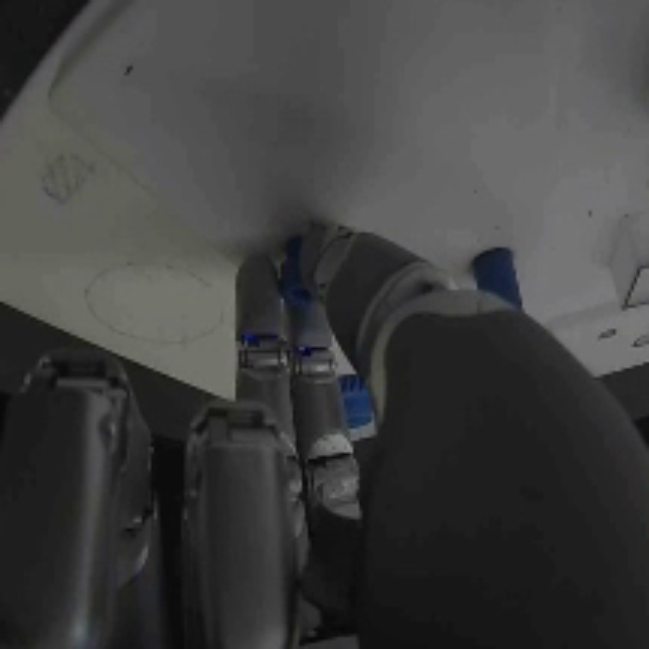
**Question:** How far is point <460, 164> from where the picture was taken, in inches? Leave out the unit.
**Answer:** 4.2

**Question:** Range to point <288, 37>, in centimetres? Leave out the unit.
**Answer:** 7.6

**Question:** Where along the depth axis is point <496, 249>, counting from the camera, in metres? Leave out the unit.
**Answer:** 0.138

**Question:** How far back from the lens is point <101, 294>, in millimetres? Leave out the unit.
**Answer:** 168

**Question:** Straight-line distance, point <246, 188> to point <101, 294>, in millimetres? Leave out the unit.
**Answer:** 98

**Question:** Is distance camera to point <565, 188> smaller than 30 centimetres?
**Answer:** yes

